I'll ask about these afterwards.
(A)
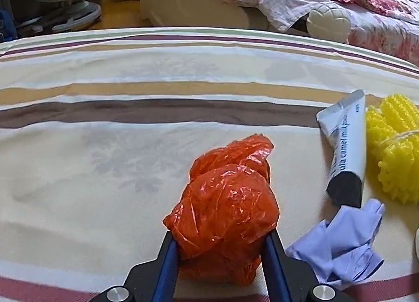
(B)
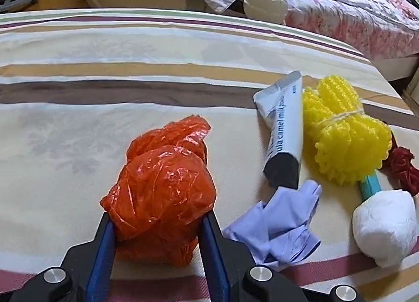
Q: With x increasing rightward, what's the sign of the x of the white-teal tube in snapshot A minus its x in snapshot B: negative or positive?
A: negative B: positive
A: B
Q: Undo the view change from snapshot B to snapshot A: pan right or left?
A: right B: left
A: A
